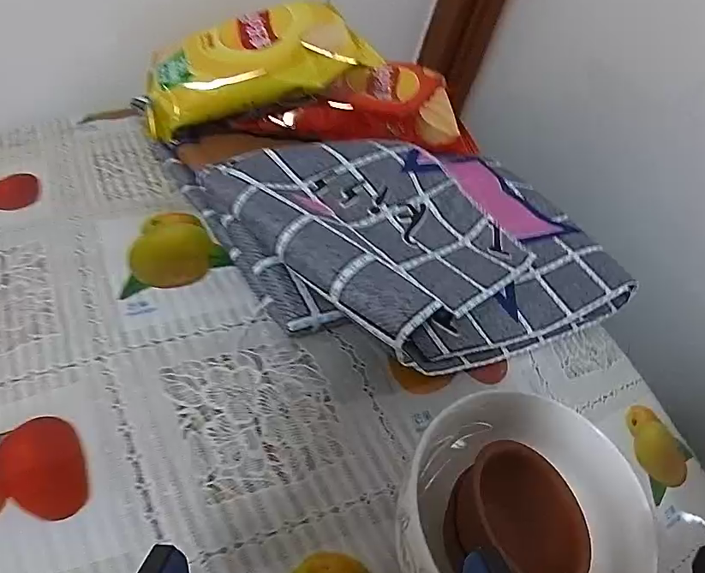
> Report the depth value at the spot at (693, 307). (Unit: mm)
about 432mm
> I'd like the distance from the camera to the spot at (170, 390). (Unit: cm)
about 24.3cm
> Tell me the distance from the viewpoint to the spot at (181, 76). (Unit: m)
about 0.373m
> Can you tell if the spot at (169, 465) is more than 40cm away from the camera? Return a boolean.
false
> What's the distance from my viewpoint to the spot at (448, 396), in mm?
about 286mm
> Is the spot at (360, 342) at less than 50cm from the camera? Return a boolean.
true
